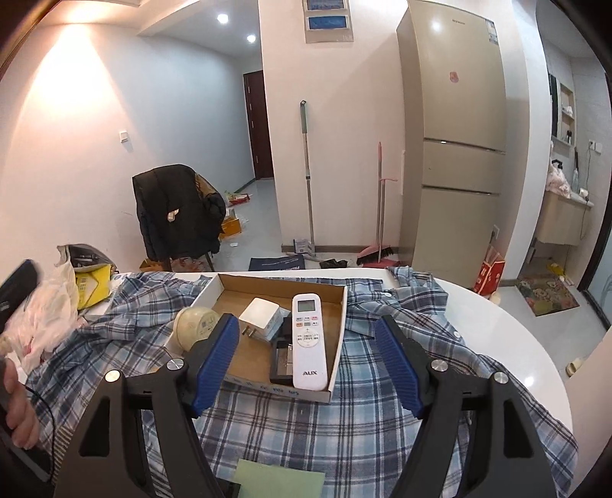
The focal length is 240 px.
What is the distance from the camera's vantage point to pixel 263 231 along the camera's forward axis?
2.37 meters

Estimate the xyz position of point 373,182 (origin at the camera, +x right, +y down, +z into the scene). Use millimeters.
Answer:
(476, -515, 1546)

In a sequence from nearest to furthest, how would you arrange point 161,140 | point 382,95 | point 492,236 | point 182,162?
point 382,95 → point 492,236 → point 161,140 → point 182,162

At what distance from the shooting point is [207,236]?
150.7 centimetres

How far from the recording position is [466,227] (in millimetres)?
1111

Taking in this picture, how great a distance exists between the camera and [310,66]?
1198 mm

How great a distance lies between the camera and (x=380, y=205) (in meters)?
1.40

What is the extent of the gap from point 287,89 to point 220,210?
3.116 feet

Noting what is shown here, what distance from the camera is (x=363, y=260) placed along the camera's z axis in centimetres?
164.6

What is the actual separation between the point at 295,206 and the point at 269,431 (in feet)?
5.40

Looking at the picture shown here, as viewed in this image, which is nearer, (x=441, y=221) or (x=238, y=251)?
(x=441, y=221)

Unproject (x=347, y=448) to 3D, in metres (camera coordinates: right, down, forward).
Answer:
(0.046, 0.212, 0.191)

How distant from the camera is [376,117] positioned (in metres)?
1.31

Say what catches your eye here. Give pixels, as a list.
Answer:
- white table (512, 329)

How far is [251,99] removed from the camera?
355.4cm

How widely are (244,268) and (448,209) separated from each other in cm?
149.6

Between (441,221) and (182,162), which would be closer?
(441,221)

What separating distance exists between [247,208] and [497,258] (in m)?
2.83
